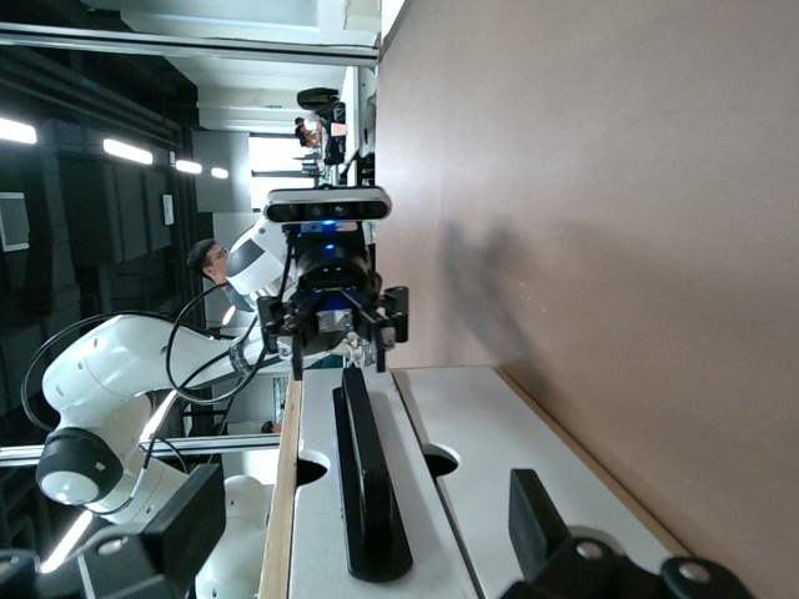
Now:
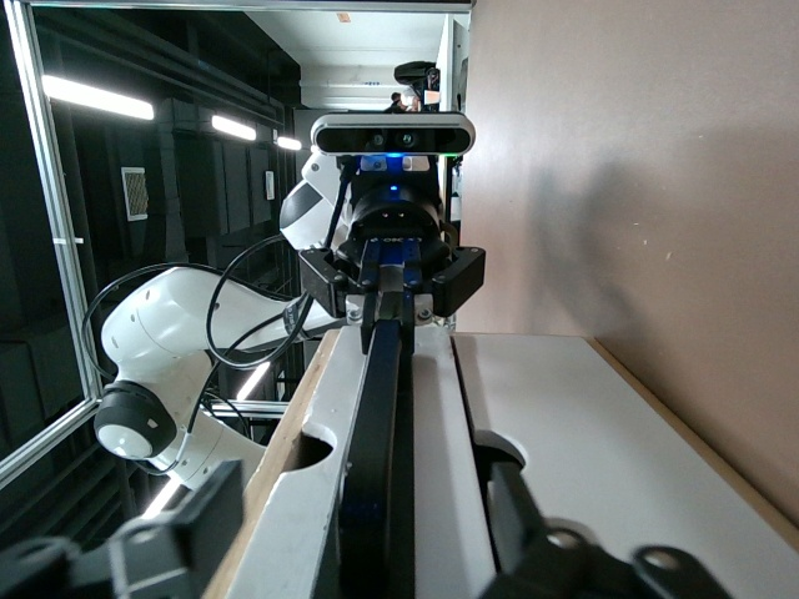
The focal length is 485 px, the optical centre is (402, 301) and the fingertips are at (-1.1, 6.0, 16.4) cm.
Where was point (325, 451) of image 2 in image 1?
[319, 469]
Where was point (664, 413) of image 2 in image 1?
[549, 422]
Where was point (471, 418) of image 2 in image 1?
[418, 436]
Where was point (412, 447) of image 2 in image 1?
[383, 459]
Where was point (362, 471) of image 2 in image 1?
[374, 474]
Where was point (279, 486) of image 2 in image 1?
[299, 494]
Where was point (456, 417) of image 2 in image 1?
[409, 436]
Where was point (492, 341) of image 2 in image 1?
[421, 374]
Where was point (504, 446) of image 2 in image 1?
[442, 453]
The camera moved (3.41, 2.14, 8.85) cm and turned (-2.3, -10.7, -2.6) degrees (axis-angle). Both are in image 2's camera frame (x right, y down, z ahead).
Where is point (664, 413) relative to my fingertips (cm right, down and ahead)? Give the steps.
In image 1: (549, 422)
Lens distortion: small, but the parallax is too slight for a reliable depth
Depth by eye: about 24.8 cm
Right of the camera = (x - centre x) * depth / focal length = (664 - 402) * 24.8 / 485 = 13.4 cm
Down from the camera = (y - centre y) * depth / focal length = (413 - 301) * 24.8 / 485 = 5.7 cm
From the fingertips = (right, down, depth) - fingertips = (13.4, 5.7, 24.8) - (-1.1, 6.0, 16.4) = (14.5, -0.3, 8.4) cm
Is that point where the fingertips would close? no
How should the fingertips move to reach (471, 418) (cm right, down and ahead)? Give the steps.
In image 1: (418, 436)
Lens distortion: small
Without the rotation = (418, 436) rotated by (2.3, 10.7, 2.6) degrees = (504, 421)
Parallax in x = 504 - 471 = 33 px
Pixels from centre = 504 - 402 = 102 px
Depth = (focal length * move right - pixels from centre * move ahead) / parallax = (485 * 3.41 - 102 * 8.85) / 33 = (1653.85 - 902.7) / 33 = 751.15 / 33 = 22.8 cm
Right of the camera = (x - centre x) * depth / focal length = (471 - 402) * 22.8 / 485 = 3.2 cm
Down from the camera = (y - centre y) * depth / focal length = (418 - 301) * 22.8 / 485 = 5.5 cm
From the fingertips = (right, down, depth) - fingertips = (3.2, 5.5, 22.8) - (-1.1, 6.0, 16.4) = (4.3, -0.5, 6.4) cm
Is that point where the fingertips would close? no
